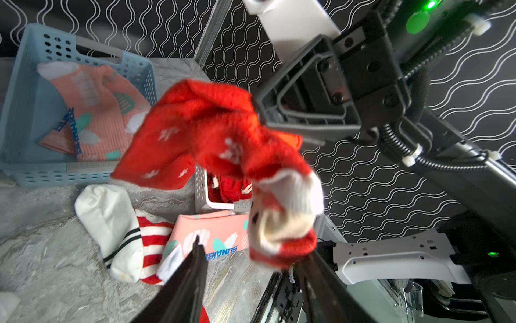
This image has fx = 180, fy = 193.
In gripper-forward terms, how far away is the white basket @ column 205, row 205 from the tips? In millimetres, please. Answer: Approximately 226 millimetres.
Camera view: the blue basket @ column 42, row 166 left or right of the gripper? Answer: Left.
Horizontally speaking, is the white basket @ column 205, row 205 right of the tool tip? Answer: No.
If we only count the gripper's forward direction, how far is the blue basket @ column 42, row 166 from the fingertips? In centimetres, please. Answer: Approximately 15.2 centimetres.
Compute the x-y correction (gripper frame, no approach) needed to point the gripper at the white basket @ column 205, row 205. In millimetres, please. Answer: Left 102 millimetres and down 172 millimetres.
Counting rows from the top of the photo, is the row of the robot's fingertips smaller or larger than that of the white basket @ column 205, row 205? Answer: Larger.
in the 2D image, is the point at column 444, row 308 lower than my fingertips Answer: Yes.
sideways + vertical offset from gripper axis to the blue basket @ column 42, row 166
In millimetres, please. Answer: Left 294 millimetres and down 40 millimetres.
